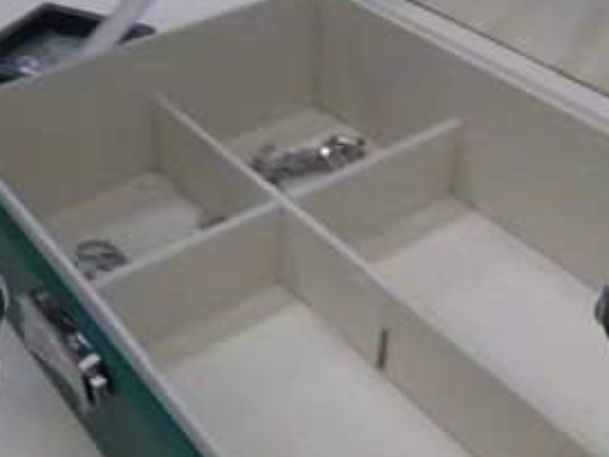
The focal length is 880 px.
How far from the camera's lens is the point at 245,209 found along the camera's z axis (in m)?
0.31

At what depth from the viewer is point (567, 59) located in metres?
0.31

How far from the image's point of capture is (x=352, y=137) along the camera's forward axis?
37.1cm

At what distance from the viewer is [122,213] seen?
32.8 cm

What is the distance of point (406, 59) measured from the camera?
33.5 centimetres

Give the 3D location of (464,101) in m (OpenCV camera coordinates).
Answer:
(0.057, -0.045, 0.320)

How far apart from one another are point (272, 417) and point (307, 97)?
16.5 cm

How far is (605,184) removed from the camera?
0.939ft

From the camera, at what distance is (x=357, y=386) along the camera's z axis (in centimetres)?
26.8

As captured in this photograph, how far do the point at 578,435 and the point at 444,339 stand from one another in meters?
0.04

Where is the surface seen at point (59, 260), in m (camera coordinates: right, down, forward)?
(-0.063, 0.008, 0.219)

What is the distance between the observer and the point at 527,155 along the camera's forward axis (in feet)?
1.01

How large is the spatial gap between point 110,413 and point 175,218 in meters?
0.12

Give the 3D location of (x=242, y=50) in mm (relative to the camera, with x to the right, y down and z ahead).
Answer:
(-25, -69, 344)

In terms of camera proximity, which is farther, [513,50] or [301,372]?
[513,50]

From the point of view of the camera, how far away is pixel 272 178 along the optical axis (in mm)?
341

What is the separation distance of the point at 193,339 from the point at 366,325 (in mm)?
55

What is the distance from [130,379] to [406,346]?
0.09 m

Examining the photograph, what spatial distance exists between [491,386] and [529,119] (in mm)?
103

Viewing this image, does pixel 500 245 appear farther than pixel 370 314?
Yes

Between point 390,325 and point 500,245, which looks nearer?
point 390,325
